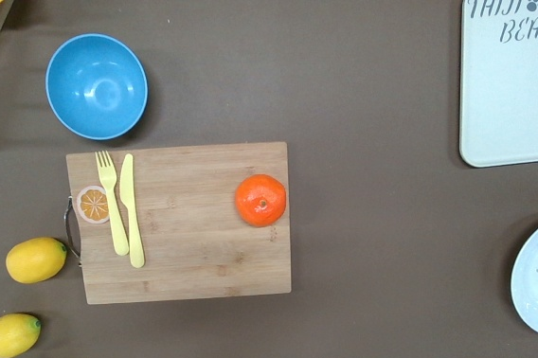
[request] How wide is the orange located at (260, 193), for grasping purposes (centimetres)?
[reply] Around 7.0 centimetres, I'd say.
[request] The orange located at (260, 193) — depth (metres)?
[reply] The depth is 0.504 metres.
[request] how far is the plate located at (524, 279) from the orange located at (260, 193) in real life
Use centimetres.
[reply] Approximately 46.0 centimetres.
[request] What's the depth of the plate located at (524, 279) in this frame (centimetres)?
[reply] Its depth is about 59.0 centimetres.
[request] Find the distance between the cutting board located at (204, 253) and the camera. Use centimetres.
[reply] It's about 57.2 centimetres away.
